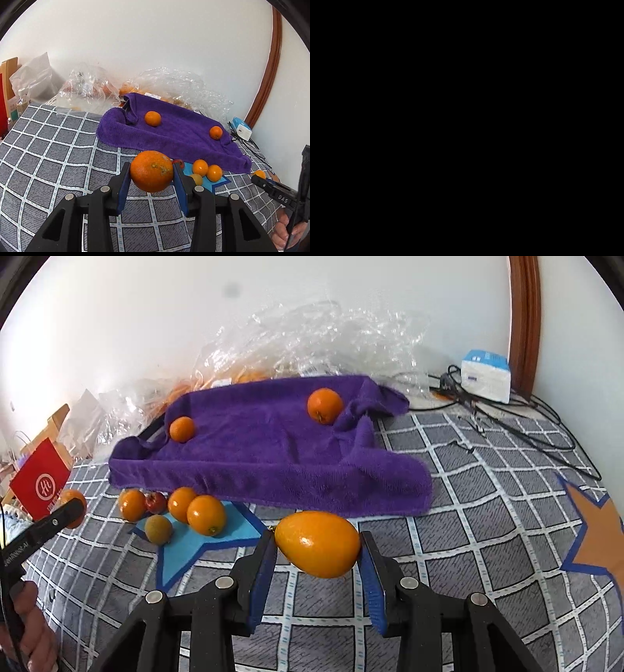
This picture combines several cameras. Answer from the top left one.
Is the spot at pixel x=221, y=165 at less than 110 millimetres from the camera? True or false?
False.
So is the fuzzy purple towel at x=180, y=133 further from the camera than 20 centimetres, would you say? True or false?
True.
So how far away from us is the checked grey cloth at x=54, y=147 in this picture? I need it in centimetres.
14.8 centimetres.
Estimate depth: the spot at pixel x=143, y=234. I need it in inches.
3.8 inches.
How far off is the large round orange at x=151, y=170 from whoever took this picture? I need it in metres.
0.095 metres.
